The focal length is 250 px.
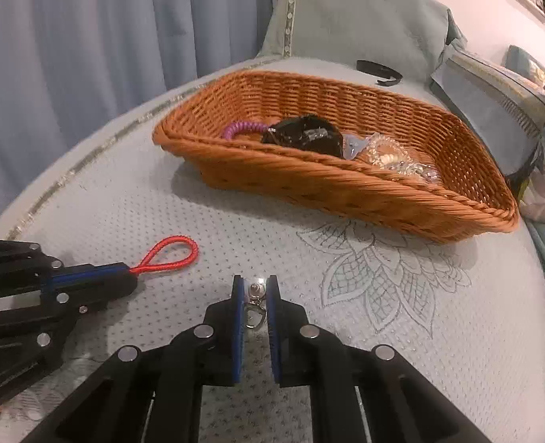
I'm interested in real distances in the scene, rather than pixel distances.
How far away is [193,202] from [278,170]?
92mm

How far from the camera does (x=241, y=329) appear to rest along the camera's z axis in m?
0.083

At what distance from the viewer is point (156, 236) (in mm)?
171

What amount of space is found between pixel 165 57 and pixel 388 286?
2.566 feet

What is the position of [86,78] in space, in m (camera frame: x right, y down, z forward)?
(-0.397, -0.317, 0.350)

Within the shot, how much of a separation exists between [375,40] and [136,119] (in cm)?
95.2

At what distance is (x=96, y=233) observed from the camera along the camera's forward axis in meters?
0.170

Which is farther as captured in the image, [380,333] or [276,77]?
[276,77]

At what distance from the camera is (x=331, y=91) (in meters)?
0.254

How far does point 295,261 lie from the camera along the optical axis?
0.158 meters

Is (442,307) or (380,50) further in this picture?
(380,50)

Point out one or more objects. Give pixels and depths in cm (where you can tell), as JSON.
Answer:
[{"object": "wicker basket", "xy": [337, 189]}, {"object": "small metal clasp", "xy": [255, 304], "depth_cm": 13.5}]

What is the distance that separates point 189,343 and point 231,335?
0.015 metres

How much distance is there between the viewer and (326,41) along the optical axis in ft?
2.662

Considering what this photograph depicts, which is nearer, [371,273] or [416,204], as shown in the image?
[416,204]

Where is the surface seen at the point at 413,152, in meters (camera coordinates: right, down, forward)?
(0.167, -0.082, 0.247)

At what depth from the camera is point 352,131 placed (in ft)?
0.875

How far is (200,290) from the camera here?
142 mm
